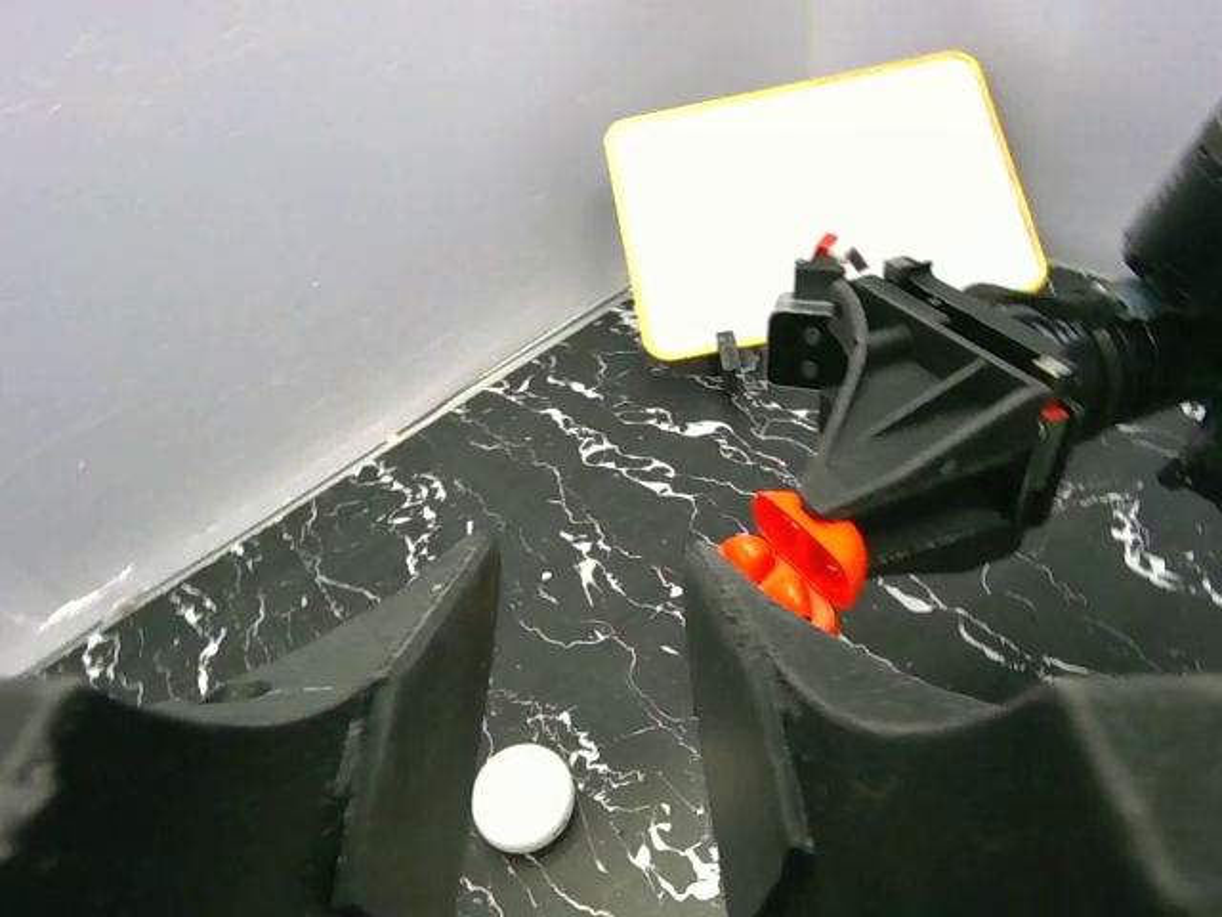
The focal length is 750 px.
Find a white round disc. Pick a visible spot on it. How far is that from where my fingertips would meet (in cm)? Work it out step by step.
Where the fingertips would meet: pixel (587, 558), depth: about 14.9 cm
White round disc: pixel (524, 797), depth: about 34.9 cm
Ahead = object depth - fingertip depth = 34.9 - 14.9 = 20.0 cm
Right of the fingertips: about -3.2 cm
Down from the fingertips: about 13.7 cm
Total distance = sqrt(ahead^2 + right^2 + down^2) = sqrt(20.0^2 + (-3.2)^2 + 13.7^2) = 24.5 cm
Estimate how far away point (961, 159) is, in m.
0.57
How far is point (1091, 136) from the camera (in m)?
0.57
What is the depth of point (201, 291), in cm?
49.0
